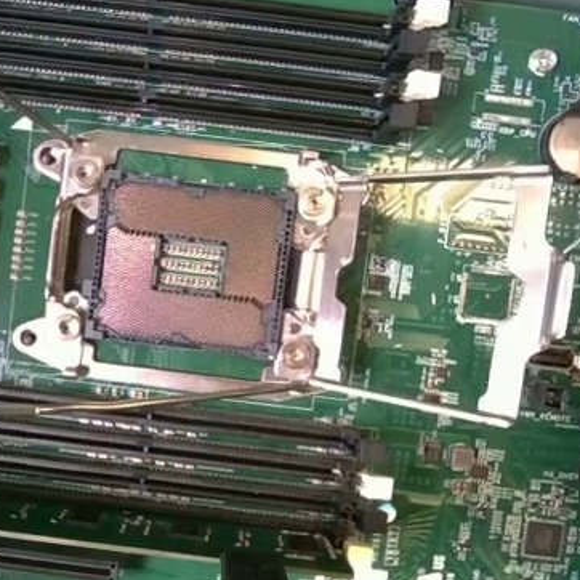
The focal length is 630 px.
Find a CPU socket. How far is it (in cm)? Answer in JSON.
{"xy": [162, 261], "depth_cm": 19.4}
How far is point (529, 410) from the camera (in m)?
0.196
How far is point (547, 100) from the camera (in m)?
0.191
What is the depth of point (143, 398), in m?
0.196
